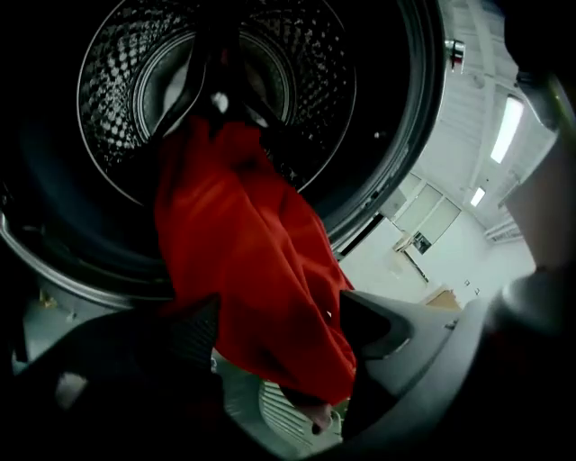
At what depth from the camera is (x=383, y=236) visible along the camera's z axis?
244.3 cm

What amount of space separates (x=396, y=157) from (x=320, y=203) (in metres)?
0.130

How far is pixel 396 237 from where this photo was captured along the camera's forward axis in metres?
2.290

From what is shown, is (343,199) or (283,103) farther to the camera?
(283,103)

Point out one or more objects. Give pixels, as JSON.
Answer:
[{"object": "drum", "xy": [310, 64]}, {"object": "red garment", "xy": [252, 269]}]

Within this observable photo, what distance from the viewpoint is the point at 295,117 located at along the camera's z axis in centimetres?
40.5

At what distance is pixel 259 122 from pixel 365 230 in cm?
77.2

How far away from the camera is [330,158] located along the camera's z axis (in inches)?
8.35

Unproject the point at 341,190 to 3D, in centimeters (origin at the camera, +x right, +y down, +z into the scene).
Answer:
(8.3, -5.6, 18.8)

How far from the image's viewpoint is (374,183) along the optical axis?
167 mm

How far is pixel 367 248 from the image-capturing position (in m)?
2.302

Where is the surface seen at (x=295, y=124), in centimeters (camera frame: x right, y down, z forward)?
(3.7, -36.6, 41.0)

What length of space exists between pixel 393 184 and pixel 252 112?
0.474 m

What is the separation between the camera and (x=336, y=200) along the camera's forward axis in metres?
0.191

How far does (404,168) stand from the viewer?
0.550 ft

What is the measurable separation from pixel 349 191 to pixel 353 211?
0.033 metres

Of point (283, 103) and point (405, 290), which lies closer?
point (283, 103)
